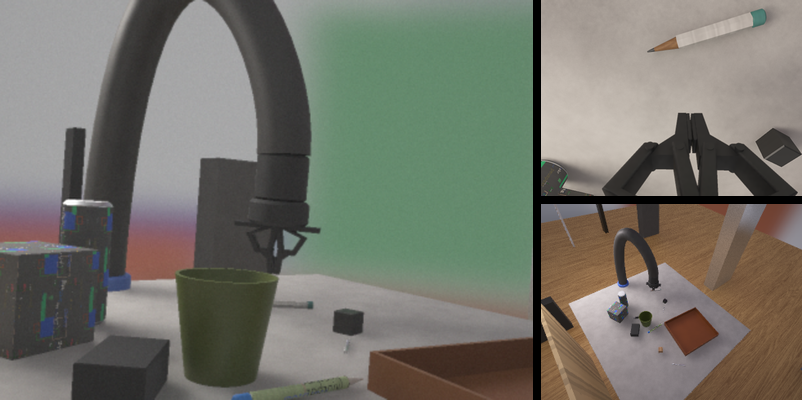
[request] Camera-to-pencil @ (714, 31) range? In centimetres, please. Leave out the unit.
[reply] 12.1
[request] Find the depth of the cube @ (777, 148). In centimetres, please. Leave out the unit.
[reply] 16.6
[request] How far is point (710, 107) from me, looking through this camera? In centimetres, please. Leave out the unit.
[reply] 17.1
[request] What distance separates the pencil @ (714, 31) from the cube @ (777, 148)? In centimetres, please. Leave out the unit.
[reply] 13.1
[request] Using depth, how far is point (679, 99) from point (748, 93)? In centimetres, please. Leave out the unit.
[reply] 6.6
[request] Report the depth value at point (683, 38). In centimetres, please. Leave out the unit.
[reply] 12.5
